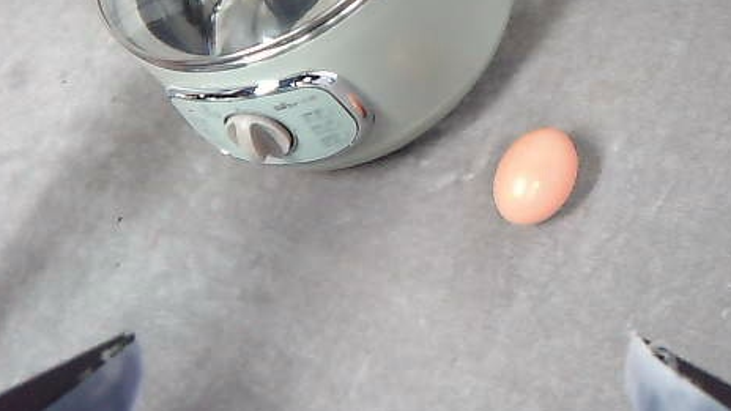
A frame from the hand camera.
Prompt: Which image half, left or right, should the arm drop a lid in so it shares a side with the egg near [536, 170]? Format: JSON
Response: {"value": "right"}

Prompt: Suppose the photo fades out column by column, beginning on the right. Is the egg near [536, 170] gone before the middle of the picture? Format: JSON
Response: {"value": "yes"}

